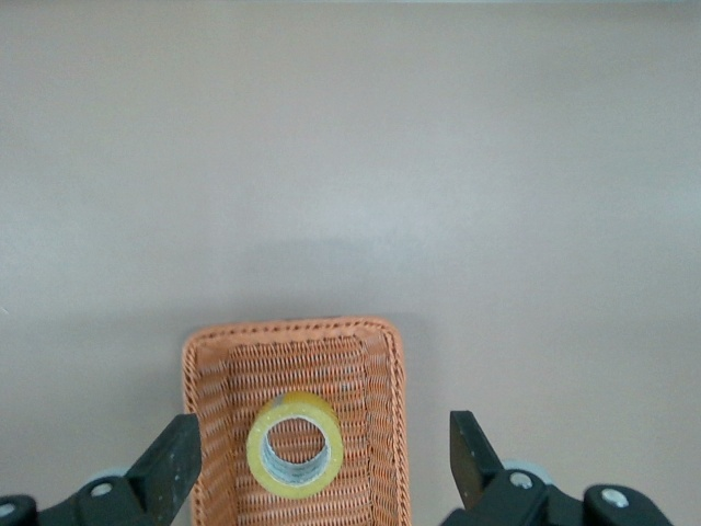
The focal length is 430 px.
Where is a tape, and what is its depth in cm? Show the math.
Position in the image: (286, 479)
Opposite edges: (294, 391), (294, 498)
Apparent span = 498 - 391 = 107 px
Physical span ≈ 11.8 cm
Distance = focal length * physical span / apparent span = 430 * 11.8 / 107 = 47.4 cm
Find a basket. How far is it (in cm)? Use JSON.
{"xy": [346, 361], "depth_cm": 53.0}
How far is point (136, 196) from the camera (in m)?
0.512
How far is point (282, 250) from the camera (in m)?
0.527
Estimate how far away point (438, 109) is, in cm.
53.7
